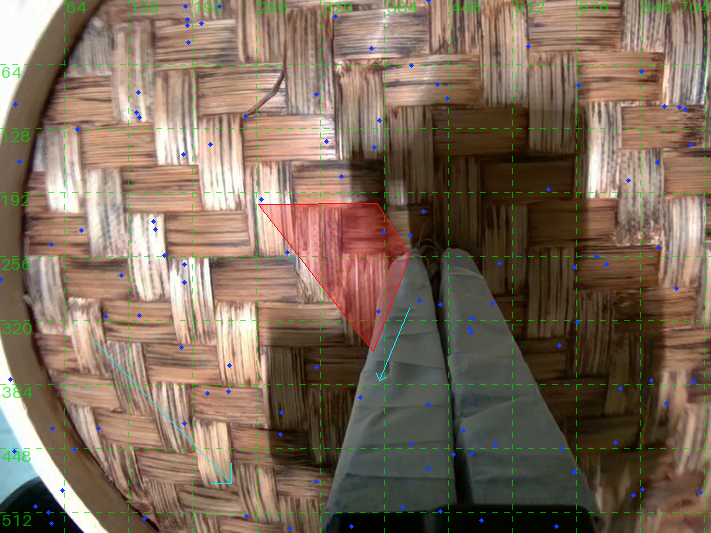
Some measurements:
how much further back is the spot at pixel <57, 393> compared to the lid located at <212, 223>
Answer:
2.3 centimeters.
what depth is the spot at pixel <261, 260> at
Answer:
14.3 centimeters.
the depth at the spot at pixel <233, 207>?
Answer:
14.0 centimeters.
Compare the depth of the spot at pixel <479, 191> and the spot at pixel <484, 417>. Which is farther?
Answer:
The spot at pixel <479, 191>.
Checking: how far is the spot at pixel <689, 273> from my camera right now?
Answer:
12.5 centimeters.
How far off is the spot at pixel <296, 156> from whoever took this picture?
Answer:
13.4 centimeters.
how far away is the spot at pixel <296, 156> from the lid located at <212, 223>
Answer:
3.3 centimeters.
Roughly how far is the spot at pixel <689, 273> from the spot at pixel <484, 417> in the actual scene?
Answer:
9.2 centimeters.
